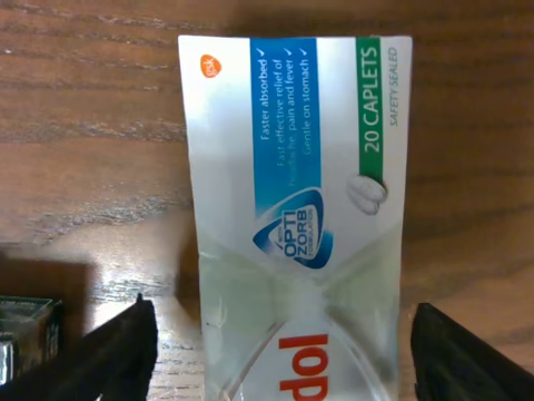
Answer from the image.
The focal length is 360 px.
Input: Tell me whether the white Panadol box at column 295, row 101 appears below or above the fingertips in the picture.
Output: above
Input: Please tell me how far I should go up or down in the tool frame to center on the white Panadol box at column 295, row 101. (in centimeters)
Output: up 5.9 cm
